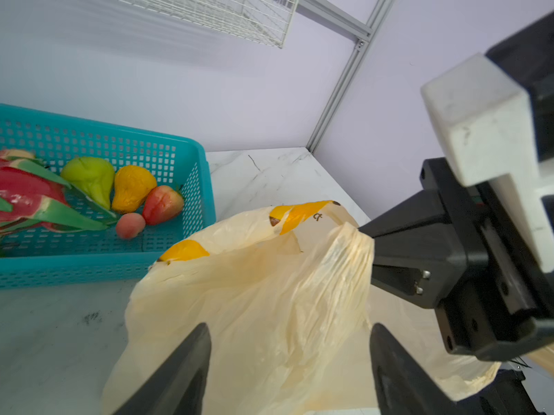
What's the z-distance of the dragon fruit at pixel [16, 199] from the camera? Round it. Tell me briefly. Around 12 in.
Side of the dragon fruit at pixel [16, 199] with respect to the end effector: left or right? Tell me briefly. Easy: left.
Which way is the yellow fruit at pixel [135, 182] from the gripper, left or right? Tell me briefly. Left, judging by the image.
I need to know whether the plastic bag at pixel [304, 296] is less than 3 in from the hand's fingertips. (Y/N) Y.
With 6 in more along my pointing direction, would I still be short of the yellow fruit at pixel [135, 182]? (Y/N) Y.
